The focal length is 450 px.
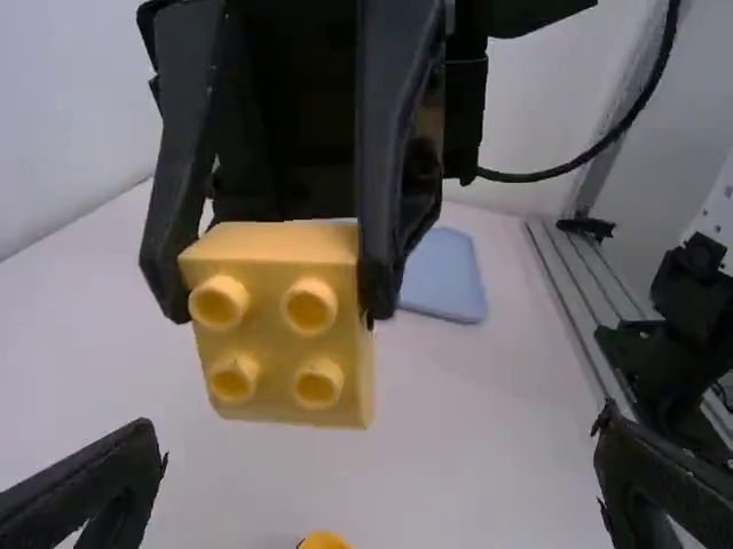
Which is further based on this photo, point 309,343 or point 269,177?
point 269,177

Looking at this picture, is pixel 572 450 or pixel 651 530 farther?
pixel 572 450

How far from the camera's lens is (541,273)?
75.5 cm

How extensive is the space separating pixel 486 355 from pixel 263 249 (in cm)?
48.4

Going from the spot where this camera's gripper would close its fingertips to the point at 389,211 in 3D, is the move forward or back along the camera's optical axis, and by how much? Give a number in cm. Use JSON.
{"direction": "back", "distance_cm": 1.8}

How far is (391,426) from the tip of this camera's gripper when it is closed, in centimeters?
32.8

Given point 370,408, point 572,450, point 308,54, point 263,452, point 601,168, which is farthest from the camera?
point 601,168

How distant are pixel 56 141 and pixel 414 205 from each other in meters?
0.607

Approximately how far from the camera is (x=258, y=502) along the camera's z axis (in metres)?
0.320

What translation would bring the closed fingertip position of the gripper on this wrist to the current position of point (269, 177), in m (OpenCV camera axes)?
(-0.033, -0.065, 0.040)

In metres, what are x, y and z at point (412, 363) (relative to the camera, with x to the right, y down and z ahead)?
(0.040, 0.092, 0.488)

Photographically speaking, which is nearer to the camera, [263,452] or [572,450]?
[263,452]

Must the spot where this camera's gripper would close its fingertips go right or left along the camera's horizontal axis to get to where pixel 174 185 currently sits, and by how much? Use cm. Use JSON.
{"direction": "left", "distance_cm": 3.7}

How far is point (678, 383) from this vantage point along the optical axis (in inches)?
16.77

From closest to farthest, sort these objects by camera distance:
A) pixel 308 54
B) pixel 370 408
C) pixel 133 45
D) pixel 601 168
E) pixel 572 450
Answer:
pixel 370 408 < pixel 308 54 < pixel 572 450 < pixel 133 45 < pixel 601 168

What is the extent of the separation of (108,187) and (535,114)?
2.456 feet

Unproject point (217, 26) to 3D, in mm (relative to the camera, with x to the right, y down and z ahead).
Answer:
(-37, -59, 104)

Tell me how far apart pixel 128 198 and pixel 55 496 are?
714mm

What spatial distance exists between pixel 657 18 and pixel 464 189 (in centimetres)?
42.3

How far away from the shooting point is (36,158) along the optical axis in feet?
1.724

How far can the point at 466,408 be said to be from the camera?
445 millimetres

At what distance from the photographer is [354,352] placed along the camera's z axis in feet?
0.257

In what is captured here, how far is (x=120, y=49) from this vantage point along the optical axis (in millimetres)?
620

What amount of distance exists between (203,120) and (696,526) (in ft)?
0.361

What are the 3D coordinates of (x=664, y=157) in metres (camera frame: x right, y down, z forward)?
(0.544, -0.230, 0.835)

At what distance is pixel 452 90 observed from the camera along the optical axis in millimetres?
141

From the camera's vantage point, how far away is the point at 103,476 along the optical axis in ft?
0.247
